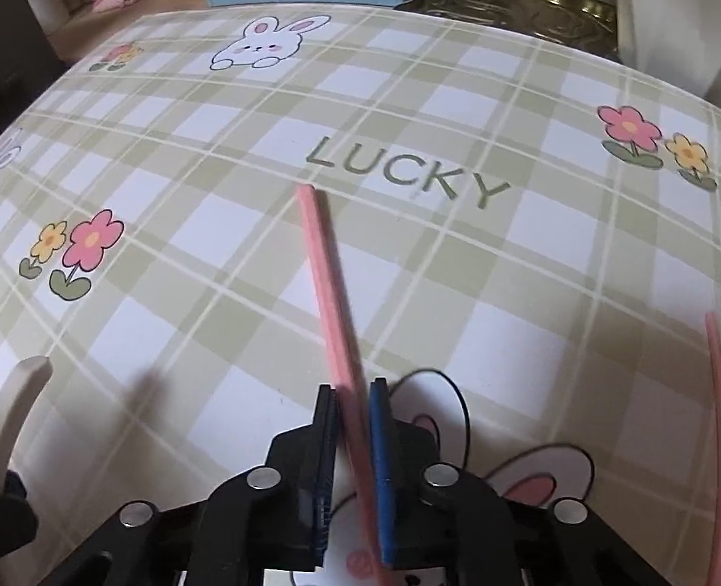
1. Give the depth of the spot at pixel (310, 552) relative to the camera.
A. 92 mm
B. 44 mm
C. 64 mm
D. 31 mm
C. 64 mm
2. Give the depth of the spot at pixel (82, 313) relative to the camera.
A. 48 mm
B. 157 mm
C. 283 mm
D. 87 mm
B. 157 mm
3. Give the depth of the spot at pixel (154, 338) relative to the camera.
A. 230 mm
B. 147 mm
B. 147 mm
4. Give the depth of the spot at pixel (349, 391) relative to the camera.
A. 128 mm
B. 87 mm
A. 128 mm
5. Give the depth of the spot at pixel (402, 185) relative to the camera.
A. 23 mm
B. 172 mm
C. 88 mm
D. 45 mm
B. 172 mm
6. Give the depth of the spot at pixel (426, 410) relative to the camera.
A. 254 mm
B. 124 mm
B. 124 mm
